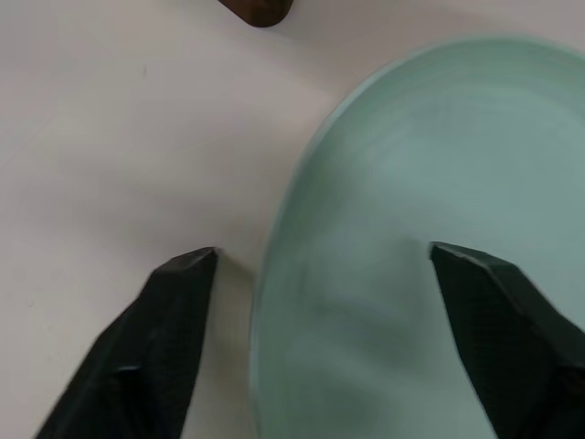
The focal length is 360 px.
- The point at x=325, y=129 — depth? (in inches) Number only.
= 4.3
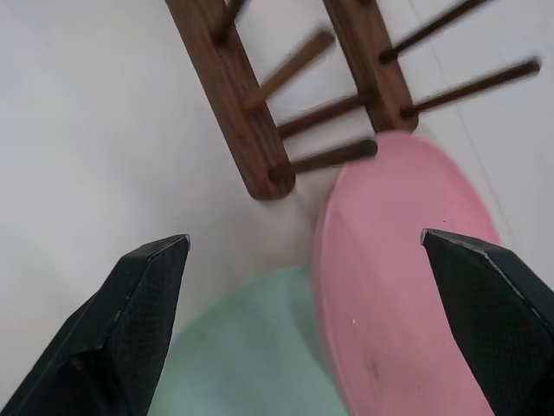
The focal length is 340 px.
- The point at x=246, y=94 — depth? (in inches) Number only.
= 7.5
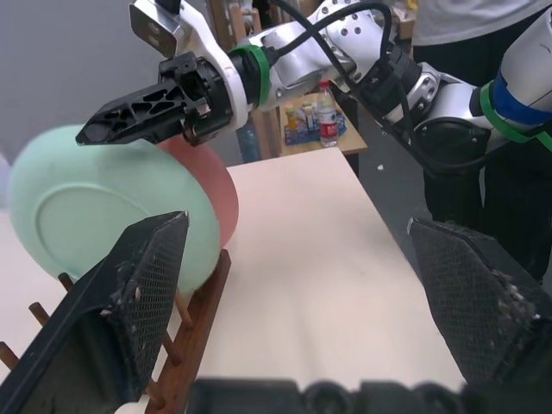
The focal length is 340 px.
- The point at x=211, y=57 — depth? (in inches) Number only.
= 9.0
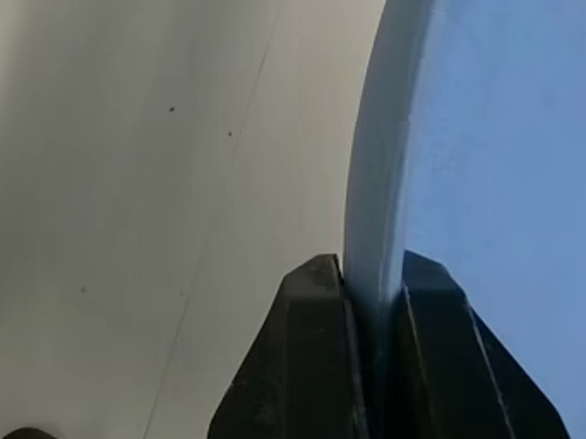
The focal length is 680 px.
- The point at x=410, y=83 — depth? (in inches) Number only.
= 2.9
